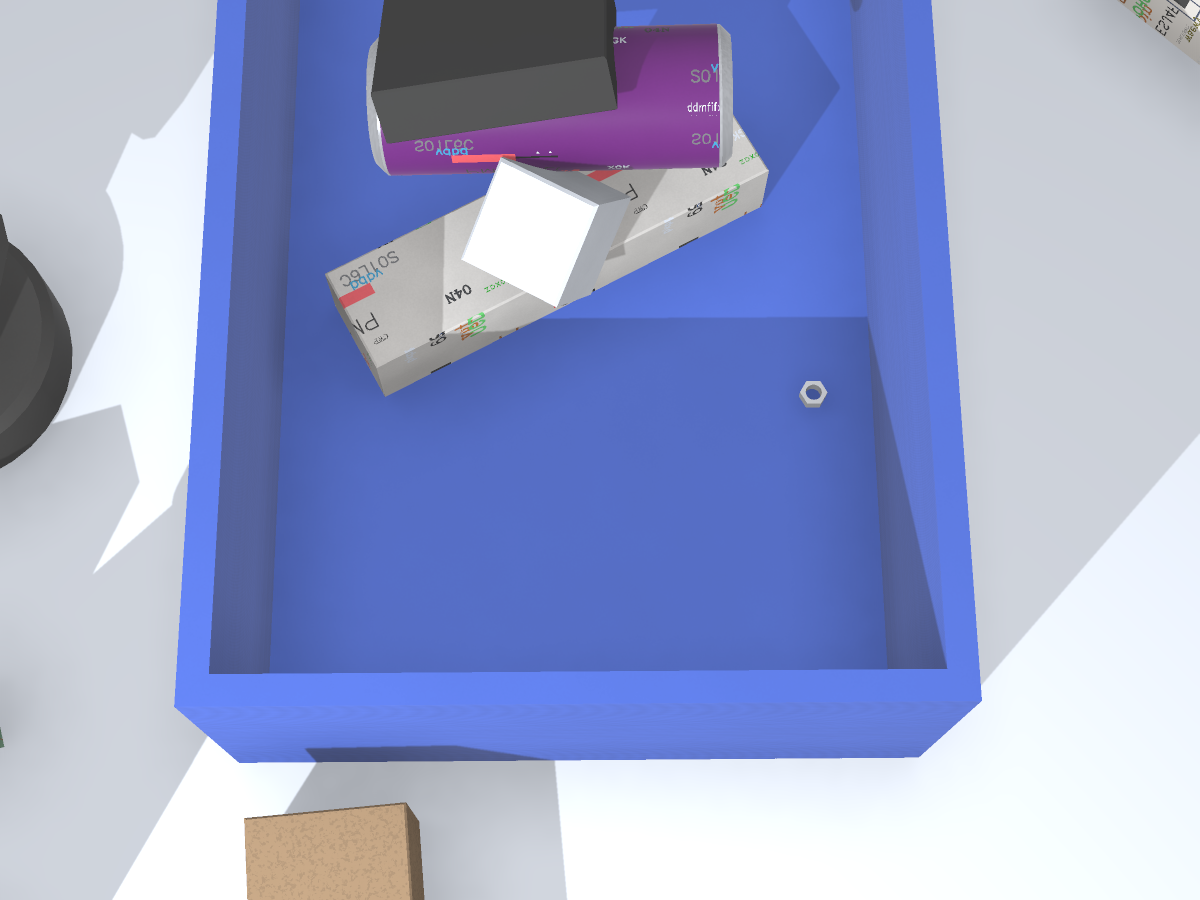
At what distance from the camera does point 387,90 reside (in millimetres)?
665

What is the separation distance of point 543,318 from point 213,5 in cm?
20.7

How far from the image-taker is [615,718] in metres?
0.63

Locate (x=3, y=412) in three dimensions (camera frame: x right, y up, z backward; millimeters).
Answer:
(-230, 14, -723)

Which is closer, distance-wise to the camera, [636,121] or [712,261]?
[636,121]

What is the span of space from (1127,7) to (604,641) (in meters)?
0.36

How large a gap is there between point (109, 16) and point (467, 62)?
0.751 feet

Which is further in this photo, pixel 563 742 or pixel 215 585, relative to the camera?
pixel 563 742

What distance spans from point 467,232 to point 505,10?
0.10m

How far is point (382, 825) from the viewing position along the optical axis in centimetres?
65.4

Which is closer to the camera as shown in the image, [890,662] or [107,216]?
[890,662]

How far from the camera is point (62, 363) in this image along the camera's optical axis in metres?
0.75

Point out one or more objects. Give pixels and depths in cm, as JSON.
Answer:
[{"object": "block", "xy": [545, 230], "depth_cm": 69.2}, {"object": "box", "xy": [491, 64], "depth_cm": 66.4}]

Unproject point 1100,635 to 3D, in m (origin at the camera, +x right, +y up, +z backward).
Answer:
(0.196, -0.073, -0.736)

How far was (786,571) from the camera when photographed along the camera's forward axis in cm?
74.0

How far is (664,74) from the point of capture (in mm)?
680

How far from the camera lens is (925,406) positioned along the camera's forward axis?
64.5cm

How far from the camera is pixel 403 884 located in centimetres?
64.8
